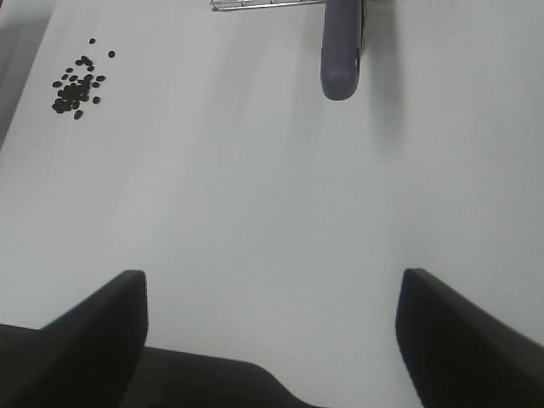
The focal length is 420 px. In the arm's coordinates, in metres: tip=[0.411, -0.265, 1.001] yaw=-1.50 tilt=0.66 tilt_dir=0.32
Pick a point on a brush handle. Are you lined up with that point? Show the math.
Brush handle: pixel (342, 51)
Going straight down, the gripper lands at: (321, 306)
Gap right in the picture ≈ 0.027 m
Gap up in the picture ≈ 0.177 m
Picture right, in the arm's axes = (cos(yaw), sin(yaw)) = (cos(-1.50), sin(-1.50)) = (0.071, -0.997)
Picture up, in the arm's axes = (-sin(yaw), cos(yaw)) = (0.997, 0.071)
Move = gap right × picture right + gap up × picture up = 0.027 × (0.071, -0.997) + 0.177 × (0.997, 0.071) = (0.178, -0.014) m
Goal = tip + move = (0.411, -0.265) + (0.178, -0.014) = (0.589, -0.279) m
Distance to move = √(0.178² + (-0.014)²) = 0.179 m
Lined up (within 0.02 m)? 0.179 ≥ 0.02, so no
